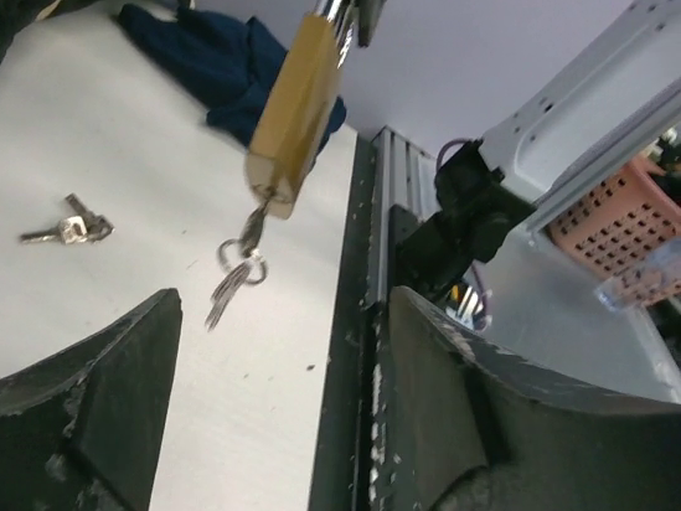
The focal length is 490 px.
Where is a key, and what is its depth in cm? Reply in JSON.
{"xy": [70, 230], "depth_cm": 33.3}
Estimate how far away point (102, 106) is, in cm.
44.0
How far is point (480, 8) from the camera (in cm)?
64.1
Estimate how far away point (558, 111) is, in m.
0.39
